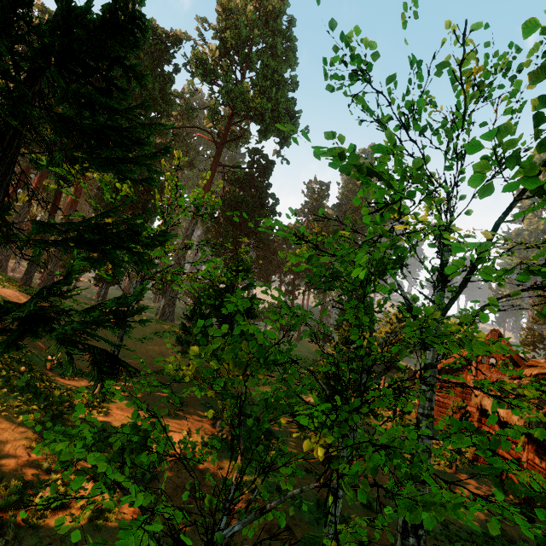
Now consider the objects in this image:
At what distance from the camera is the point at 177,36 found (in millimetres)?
36312

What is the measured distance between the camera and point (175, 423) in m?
12.1

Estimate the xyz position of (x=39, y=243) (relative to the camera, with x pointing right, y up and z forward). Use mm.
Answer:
(-5105, 644, 5973)

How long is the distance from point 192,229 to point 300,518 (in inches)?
1316

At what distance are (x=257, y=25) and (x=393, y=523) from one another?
4930 cm

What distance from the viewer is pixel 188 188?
71500mm

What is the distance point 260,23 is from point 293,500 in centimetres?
4860

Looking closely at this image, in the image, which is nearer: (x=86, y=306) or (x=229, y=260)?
(x=86, y=306)

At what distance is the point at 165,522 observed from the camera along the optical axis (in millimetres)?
3094

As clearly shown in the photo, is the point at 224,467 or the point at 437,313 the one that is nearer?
the point at 437,313

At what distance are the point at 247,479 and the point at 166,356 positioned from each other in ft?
57.5

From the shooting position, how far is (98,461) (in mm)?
2070

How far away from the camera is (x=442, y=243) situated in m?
8.59

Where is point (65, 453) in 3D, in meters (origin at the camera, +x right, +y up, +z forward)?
(-2.03, -1.76, 2.67)

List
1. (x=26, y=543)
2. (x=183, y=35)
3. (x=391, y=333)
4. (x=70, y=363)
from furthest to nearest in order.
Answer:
1. (x=183, y=35)
2. (x=391, y=333)
3. (x=26, y=543)
4. (x=70, y=363)

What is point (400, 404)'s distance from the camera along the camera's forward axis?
698 cm

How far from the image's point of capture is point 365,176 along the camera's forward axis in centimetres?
499

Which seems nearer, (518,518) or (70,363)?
(518,518)

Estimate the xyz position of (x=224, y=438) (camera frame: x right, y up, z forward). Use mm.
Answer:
(-2112, -7270, 11961)

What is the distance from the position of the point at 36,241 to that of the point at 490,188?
955 centimetres

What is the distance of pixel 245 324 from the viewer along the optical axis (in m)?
4.54

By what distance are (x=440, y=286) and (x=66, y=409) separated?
13.4 meters

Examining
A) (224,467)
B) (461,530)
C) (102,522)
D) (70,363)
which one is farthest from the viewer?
(461,530)
